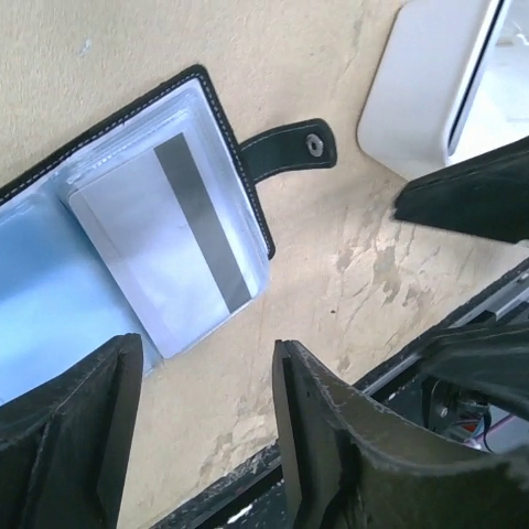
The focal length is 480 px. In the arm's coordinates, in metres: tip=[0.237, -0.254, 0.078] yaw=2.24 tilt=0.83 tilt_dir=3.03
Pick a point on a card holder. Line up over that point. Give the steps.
Card holder: pixel (116, 245)
Where the gripper would land: (129, 296)
Gap right in the picture ≈ -0.005 m
Gap up in the picture ≈ 0.022 m
Picture right, in the arm's axes = (cos(yaw), sin(yaw)) = (cos(2.24), sin(2.24)) = (-0.620, 0.784)
Picture up, in the arm's axes = (-sin(yaw), cos(yaw)) = (-0.784, -0.620)
Move = gap right × picture right + gap up × picture up = -0.005 × (-0.620, 0.784) + 0.022 × (-0.784, -0.620) = (-0.014, -0.018) m
Goal = tip + move = (0.237, -0.254) + (-0.014, -0.018) = (0.223, -0.272) m
Distance to move = √((-0.014)² + (-0.018)²) = 0.023 m
Lined up already (within 0.02 m)? 0.023 ≥ 0.02, so no
